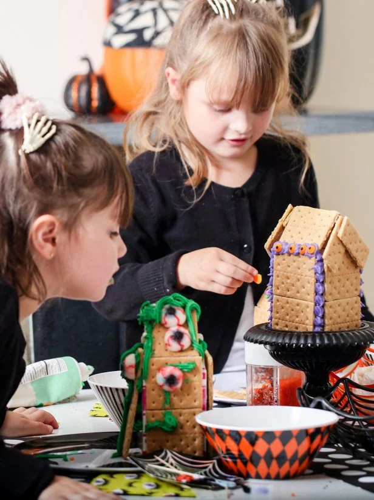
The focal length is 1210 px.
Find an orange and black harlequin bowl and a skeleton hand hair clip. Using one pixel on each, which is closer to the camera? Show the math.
Orange and black harlequin bowl: pixel (266, 438), depth ≈ 124.1 cm
Skeleton hand hair clip: pixel (36, 132), depth ≈ 137.8 cm
Comparison: 124.1 < 137.8
Closer: orange and black harlequin bowl
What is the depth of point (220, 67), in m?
1.844
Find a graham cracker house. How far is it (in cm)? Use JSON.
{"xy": [167, 379], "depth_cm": 134.0}
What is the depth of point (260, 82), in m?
1.846
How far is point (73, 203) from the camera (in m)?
1.392
